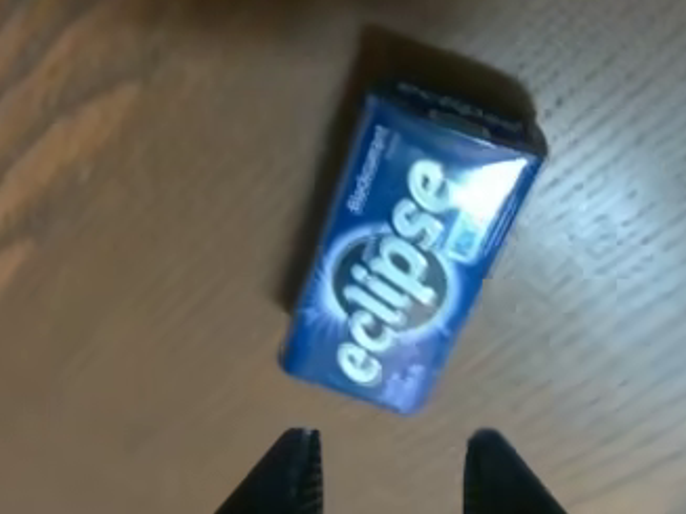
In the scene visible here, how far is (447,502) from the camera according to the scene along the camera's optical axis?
0.713ft

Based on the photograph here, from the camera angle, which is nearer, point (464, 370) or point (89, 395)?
point (464, 370)

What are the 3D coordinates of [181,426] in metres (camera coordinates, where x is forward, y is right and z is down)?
(0.220, -0.050, 0.053)

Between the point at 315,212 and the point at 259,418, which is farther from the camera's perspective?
the point at 259,418

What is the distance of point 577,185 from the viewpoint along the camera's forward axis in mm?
158

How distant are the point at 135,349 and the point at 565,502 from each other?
0.14 meters

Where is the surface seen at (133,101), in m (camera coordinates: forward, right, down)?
(0.168, -0.051, -0.038)

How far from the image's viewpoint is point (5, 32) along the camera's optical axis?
16.5cm

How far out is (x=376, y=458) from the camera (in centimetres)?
21.3

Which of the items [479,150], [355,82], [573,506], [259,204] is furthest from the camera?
[573,506]

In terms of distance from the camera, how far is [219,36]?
156mm

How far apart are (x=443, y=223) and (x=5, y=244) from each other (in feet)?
0.42

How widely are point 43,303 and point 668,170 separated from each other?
0.17 metres

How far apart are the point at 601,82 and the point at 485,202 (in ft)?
0.13

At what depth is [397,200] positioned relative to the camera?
0.470 feet

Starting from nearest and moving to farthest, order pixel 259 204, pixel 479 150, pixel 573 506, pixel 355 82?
1. pixel 479 150
2. pixel 355 82
3. pixel 259 204
4. pixel 573 506

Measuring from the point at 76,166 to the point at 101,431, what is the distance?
93 mm

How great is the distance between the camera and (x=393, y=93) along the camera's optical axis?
140 millimetres

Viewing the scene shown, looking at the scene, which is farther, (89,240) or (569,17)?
(89,240)

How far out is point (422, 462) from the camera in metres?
0.21

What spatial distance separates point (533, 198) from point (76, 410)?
6.20 inches

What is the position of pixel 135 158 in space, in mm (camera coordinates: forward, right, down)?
(175, -52, -25)

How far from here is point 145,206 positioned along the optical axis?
182 mm
